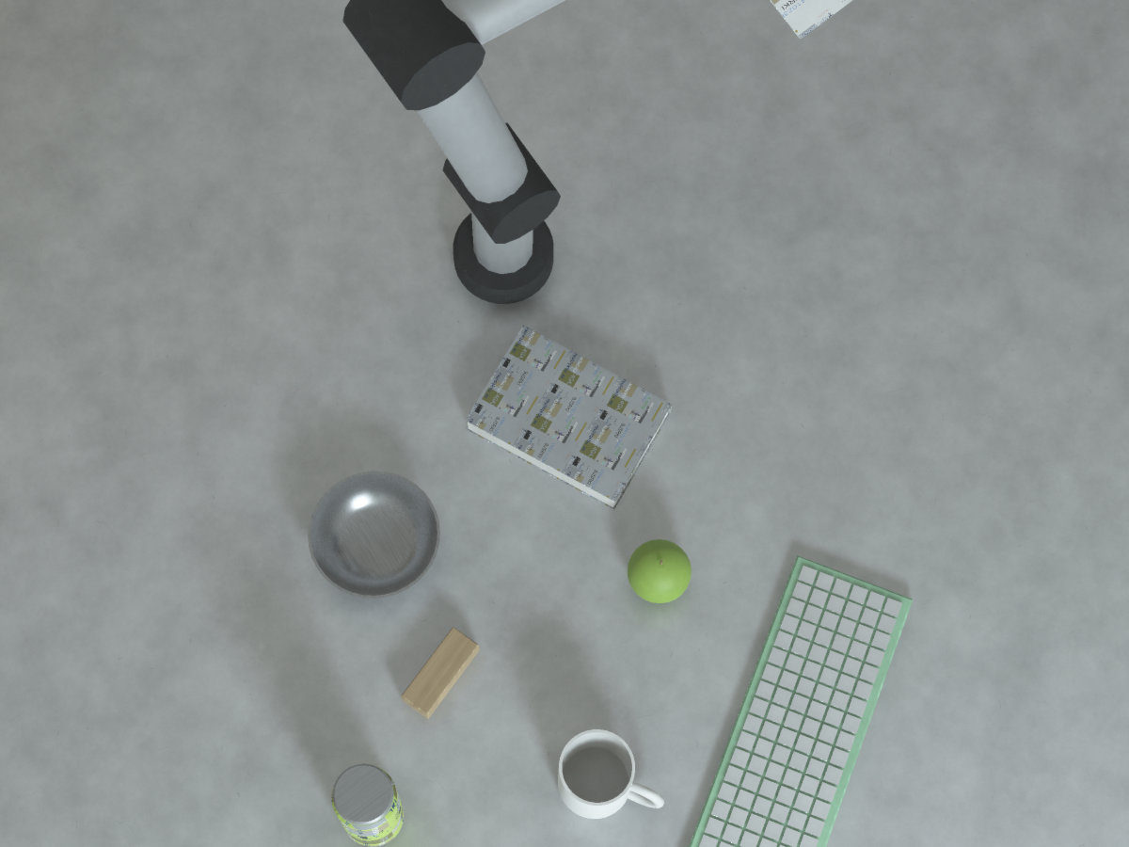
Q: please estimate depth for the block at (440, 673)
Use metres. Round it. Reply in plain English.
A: Approximately 2.2 m.
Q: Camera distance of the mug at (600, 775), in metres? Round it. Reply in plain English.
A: 2.2 m from the camera.
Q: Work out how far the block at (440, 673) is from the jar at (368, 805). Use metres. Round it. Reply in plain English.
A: The distance is about 0.2 m.
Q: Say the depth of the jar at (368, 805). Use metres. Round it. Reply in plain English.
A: Approximately 2.1 m.
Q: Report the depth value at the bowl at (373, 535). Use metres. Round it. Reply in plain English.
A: Somewhere near 2.3 m.
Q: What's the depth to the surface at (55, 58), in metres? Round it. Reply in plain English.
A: Maybe 2.5 m.
